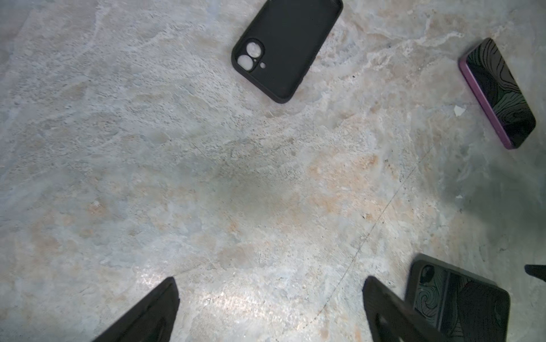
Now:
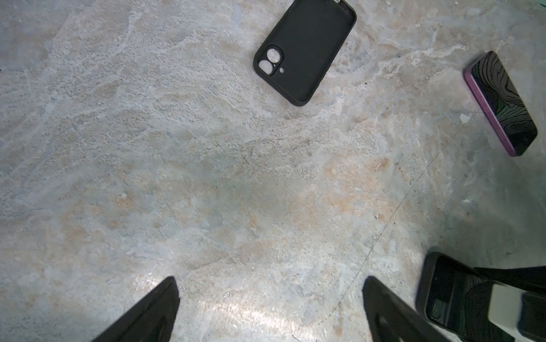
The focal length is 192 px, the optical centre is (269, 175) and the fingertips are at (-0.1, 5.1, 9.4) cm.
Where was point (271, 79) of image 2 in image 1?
[250, 75]
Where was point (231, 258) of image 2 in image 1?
[211, 263]
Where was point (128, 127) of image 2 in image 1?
[98, 131]
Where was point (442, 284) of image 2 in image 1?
[432, 284]
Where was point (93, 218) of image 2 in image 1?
[64, 228]
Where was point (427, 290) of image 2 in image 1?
[415, 290]
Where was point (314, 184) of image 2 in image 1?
[298, 184]
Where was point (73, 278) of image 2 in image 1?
[45, 289]
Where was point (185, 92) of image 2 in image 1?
[159, 92]
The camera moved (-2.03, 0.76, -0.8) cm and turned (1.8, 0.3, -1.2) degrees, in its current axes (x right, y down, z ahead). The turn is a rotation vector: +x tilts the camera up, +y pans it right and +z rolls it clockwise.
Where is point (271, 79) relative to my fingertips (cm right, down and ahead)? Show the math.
Match in image 1: (250, 75)
Lens distortion: small
Corrected for the turn = (250, 75) rotated by (-1.8, -0.3, 1.2) degrees = (251, 82)
Shift in x = 251 - 271 = -20 px
Pixels from centre = 251 - 269 = -18 px
Depth = (focal length * move right - pixels from centre * move ahead) / shift = (192 * (-2.03) - (-18) * (-0.8)) / (-20) = (-389.76 - 14.4) / (-20) = -404.16 / (-20) = 20.2 cm
Right of the camera: about 0.2 cm
Down from the camera: about -9.5 cm
Offset = (right, down, depth) - fingertips = (0.2, -9.5, 20.2) - (-0.1, 5.1, 9.4) = (0.3, -14.6, 10.8) cm
If I closed now, would that point be between the fingertips? no
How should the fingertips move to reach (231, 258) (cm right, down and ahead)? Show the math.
Match in image 1: (211, 263)
Lens distortion: small
Corrected for the turn = (211, 263) rotated by (-1.8, -0.3, 1.2) degrees = (207, 269)
Shift in x = 207 - 231 = -24 px
Pixels from centre = 207 - 269 = -62 px
Depth = (focal length * move right - pixels from centre * move ahead) / shift = (192 * (-2.03) - (-62) * (-0.8)) / (-24) = (-389.76 - 49.6) / (-24) = -439.36 / (-24) = 18.3 cm
Right of the camera: about -3.6 cm
Down from the camera: about 7.3 cm
Offset = (right, down, depth) - fingertips = (-3.6, 7.3, 18.3) - (-0.1, 5.1, 9.4) = (-3.5, 2.2, 8.9) cm
If I closed now, would that point be between the fingertips? no
